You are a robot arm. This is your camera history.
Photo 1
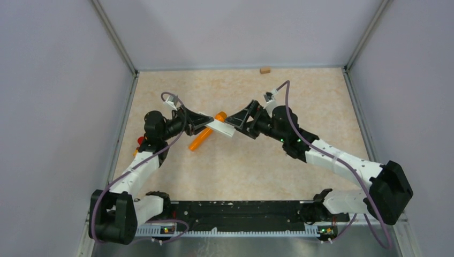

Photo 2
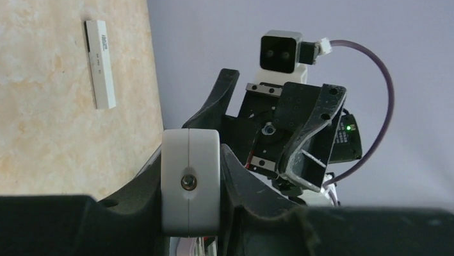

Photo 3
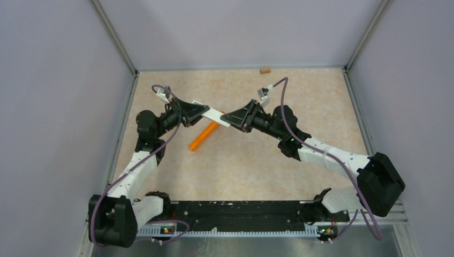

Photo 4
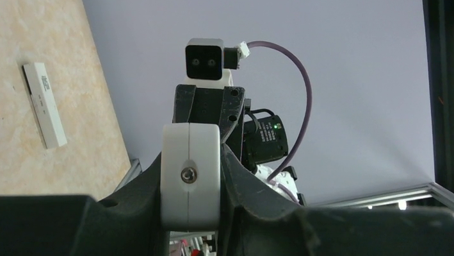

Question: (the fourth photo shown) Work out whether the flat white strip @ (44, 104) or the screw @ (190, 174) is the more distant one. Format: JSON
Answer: {"result": "flat white strip"}

